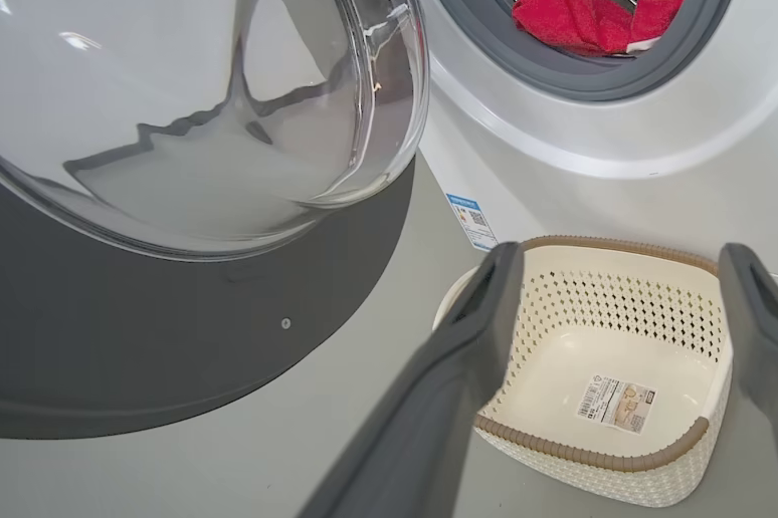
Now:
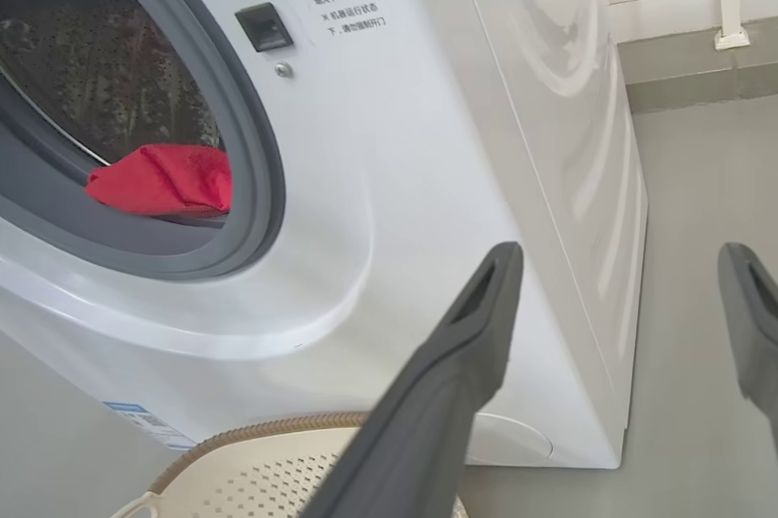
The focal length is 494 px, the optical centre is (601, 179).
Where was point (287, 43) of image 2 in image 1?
out of view
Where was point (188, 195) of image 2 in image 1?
[585, 33]
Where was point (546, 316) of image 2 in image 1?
out of view
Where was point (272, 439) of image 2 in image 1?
[589, 249]
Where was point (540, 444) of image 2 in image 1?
out of view
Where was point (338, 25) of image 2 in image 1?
out of view
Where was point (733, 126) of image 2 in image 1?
out of view
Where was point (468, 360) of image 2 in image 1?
on the gripper
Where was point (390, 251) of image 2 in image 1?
out of view
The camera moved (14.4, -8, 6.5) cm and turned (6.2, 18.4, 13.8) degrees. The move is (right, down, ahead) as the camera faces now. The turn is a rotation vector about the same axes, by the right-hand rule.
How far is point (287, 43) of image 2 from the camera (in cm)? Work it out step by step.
Same point in image 1: out of view, so can't triangulate
Depth by eye ≈ 24.6 cm
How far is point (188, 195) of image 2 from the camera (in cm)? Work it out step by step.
Same point in image 1: (585, 33)
Lens distortion: too large to triangulate
Depth by eye ≈ 40.5 cm
